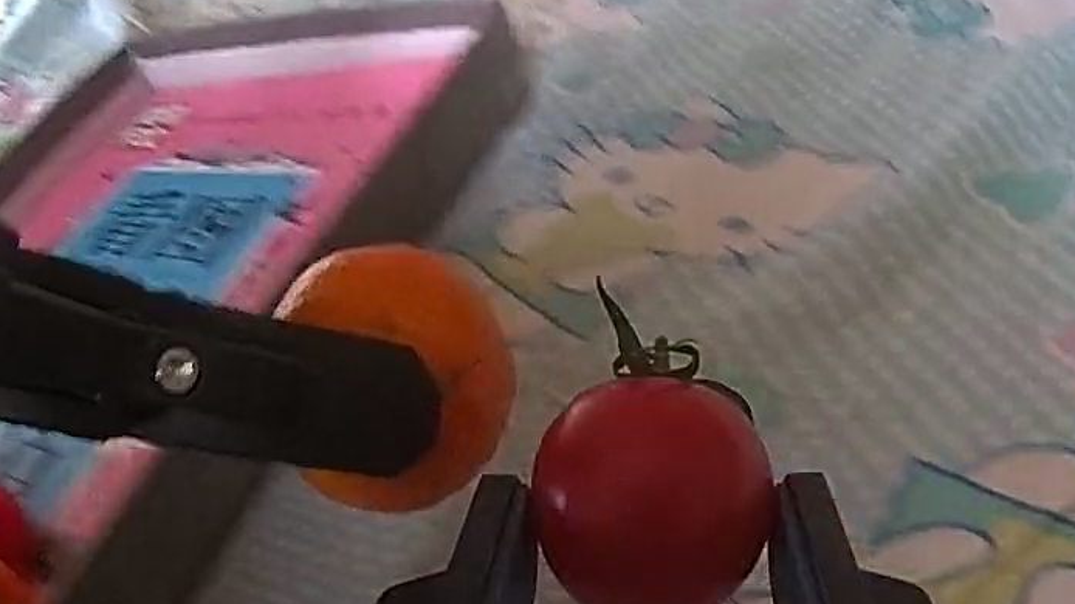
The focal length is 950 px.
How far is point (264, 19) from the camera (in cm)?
36.5
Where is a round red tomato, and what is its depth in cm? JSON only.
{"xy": [646, 476], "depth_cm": 10.5}
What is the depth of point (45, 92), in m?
0.459
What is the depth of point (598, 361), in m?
0.227
